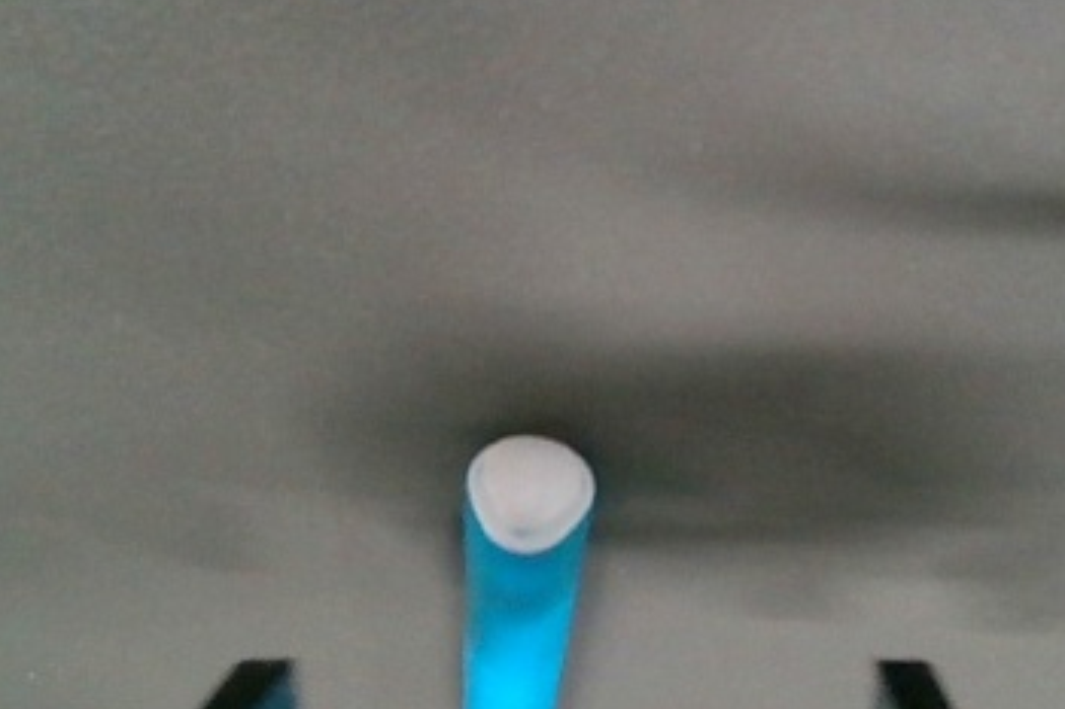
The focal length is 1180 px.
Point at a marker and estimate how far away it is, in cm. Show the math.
Pixel: (518, 631)
Edges: (464, 638), (570, 640)
Span in the image = √((570 − 464)² + (640 − 638)²) = 106 px
Real span ≈ 1.5 cm
Depth = focal length × real span / span in the image = 1180 × 1.5 / 106 = 16.7 cm
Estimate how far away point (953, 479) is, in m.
0.138
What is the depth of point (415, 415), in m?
0.140
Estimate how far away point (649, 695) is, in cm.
19.9
